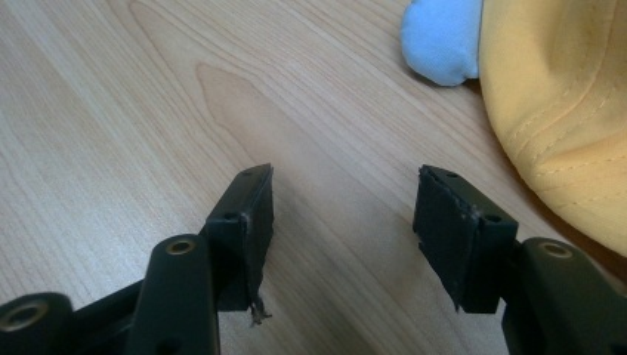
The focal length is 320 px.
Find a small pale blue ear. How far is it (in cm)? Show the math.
Location: (441, 25)
Opposite edges: (401, 42), (478, 42)
Span in the image = 478 - 401 = 77 px
True span: about 2.8 cm
Distance = focal length * true span / span in the image = 320 * 2.8 / 77 = 11.6 cm
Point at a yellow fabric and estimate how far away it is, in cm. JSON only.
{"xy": [553, 40], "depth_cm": 10.8}
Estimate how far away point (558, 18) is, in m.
0.108
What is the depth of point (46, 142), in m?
0.125
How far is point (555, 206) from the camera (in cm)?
9.9
